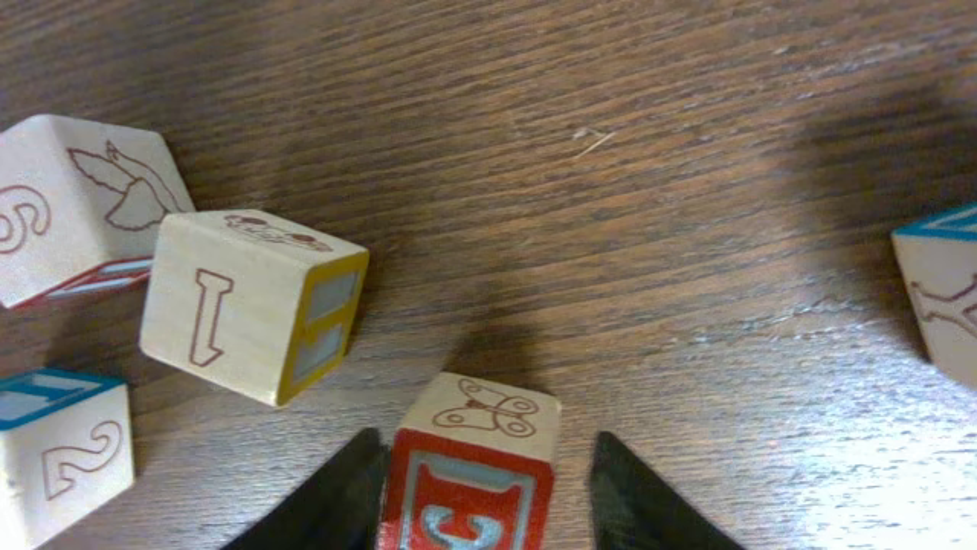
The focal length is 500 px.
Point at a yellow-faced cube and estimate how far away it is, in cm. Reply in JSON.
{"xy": [255, 283], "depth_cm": 9.2}
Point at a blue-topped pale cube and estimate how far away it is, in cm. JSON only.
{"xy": [66, 440], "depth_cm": 11.9}
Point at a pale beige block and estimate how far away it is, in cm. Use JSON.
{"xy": [93, 188], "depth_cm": 9.9}
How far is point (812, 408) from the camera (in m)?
0.108
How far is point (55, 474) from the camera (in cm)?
11.7
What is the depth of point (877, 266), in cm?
10.3
